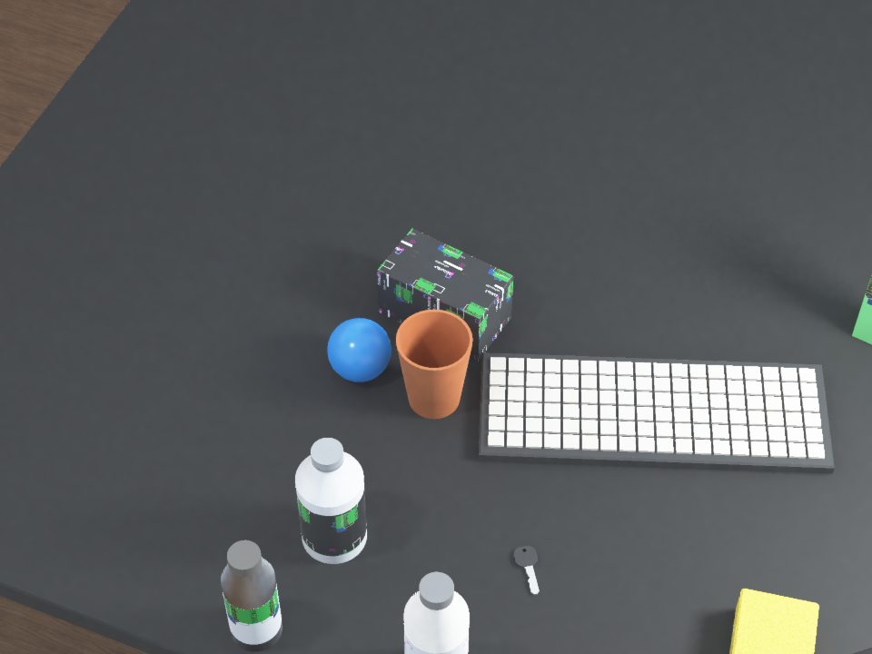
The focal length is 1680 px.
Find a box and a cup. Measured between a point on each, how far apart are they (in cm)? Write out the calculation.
Box: pixel (445, 287), depth ≈ 175.7 cm
Cup: pixel (434, 349), depth ≈ 174.0 cm
Difference across the image ≈ 6.5 cm
Depth difference = 175.7 − 174.0 = 1.7 cm
Distance = √(difference across the image² + depth difference²) = √(6.5² + 1.7²) = 6.7 cm
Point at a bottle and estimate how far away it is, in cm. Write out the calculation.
Pixel: (331, 503)
Edge pixels: (298, 503), (364, 498)
Apparent size = √((364 − 298)² + (503 − 498)²) = 66 px
True size ≈ 6.2 cm
Depth = focal length × true size ÷ apparent size = 1680 × 6.2 ÷ 66 = 157.8 cm
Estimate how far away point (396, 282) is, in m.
1.769
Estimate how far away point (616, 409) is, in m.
1.734
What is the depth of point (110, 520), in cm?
166.6
